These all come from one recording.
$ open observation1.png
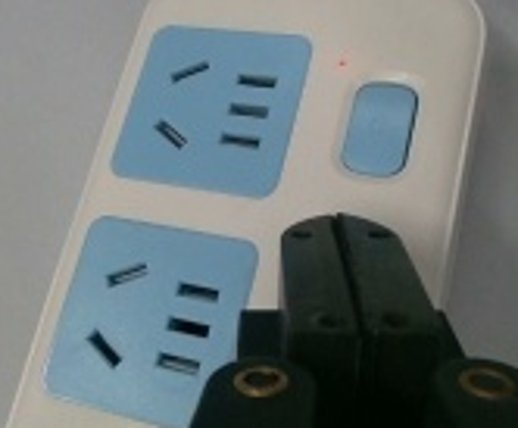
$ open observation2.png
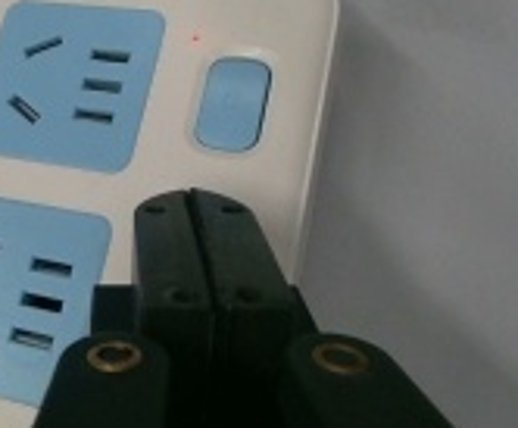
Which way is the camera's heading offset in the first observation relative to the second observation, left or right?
left
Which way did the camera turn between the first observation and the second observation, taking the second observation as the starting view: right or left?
left
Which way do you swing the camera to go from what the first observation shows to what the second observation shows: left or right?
right
